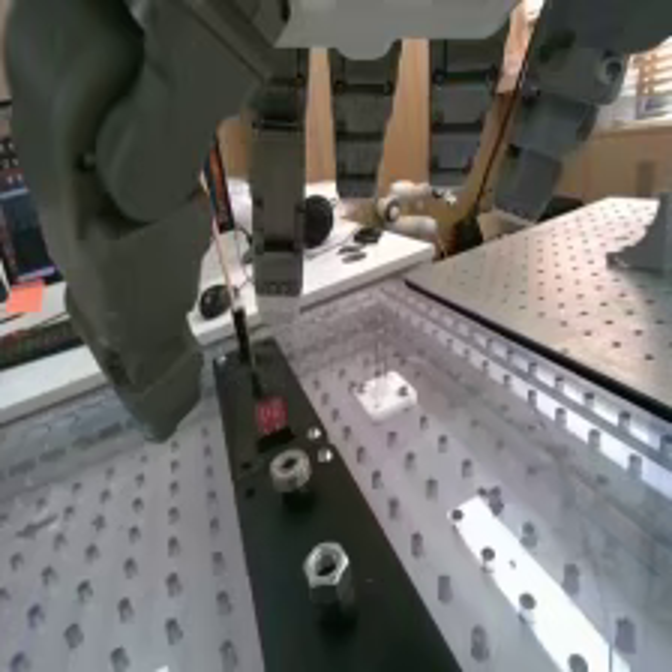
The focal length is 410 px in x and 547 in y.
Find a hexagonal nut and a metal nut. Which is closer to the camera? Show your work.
Hexagonal nut: at (328, 568), depth ≈ 18.6 cm
Metal nut: at (289, 469), depth ≈ 24.6 cm
Depths: 18.6 < 24.6
Closer: hexagonal nut
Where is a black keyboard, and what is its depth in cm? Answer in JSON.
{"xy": [34, 343], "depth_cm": 87.3}
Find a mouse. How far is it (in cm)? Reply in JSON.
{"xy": [214, 301], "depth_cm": 80.4}
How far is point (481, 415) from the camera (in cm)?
28.2
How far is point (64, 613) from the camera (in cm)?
22.0
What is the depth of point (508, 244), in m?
0.581
